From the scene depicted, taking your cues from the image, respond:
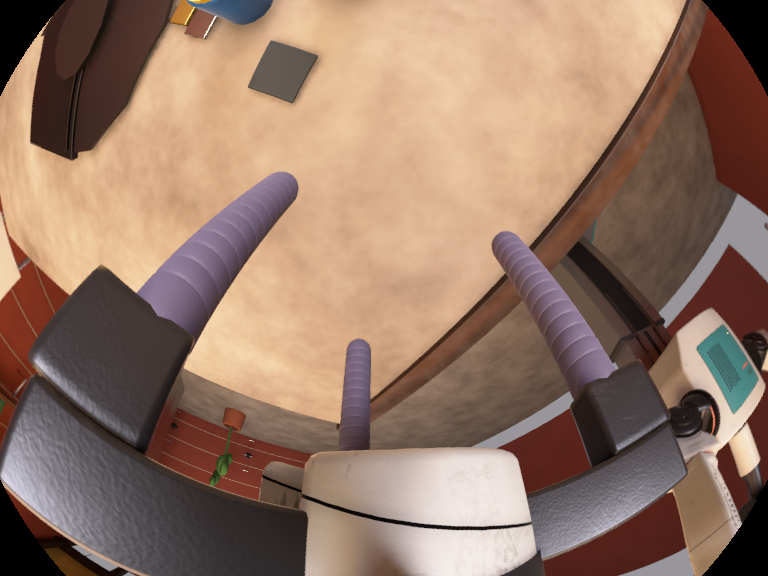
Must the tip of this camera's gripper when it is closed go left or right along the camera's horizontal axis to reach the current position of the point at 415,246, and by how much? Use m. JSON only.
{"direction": "right", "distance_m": 0.031}

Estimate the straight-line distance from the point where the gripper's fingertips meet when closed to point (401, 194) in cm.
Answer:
10.4

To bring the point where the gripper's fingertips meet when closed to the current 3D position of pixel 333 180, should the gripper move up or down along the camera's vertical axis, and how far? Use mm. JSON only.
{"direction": "up", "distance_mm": 80}

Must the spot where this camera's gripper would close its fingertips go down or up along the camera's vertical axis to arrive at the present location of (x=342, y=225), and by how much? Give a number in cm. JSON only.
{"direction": "up", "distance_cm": 4.5}

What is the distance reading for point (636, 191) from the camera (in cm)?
103.5

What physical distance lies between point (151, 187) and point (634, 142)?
52.9 centimetres

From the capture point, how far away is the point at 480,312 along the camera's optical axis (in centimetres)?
29.4

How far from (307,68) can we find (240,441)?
462.4 cm

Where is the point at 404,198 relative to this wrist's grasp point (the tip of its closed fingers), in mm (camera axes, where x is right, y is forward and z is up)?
(18, 78, 66)

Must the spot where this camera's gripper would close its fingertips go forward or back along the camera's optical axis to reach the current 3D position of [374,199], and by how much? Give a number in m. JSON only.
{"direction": "forward", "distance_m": 0.078}

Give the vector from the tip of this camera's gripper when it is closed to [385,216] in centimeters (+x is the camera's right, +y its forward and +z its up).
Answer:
(0.1, 8.9, 5.2)

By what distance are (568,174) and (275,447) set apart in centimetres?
471.4

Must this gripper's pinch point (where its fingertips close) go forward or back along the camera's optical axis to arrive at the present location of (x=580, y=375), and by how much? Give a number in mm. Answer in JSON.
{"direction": "back", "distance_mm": 82}

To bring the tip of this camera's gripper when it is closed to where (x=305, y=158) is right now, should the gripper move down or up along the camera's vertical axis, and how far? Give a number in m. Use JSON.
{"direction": "up", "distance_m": 0.096}

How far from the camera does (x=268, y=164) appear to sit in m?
0.193

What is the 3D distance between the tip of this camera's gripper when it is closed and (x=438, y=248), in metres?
0.126

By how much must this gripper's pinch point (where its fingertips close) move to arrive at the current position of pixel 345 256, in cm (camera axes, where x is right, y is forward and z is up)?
(-3.9, 11.4, 1.9)

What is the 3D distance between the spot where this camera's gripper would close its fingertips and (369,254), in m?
0.116

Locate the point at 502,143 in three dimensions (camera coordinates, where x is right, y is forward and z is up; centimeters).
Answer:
(10.3, 18.4, 12.6)

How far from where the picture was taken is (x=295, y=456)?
3.528 metres
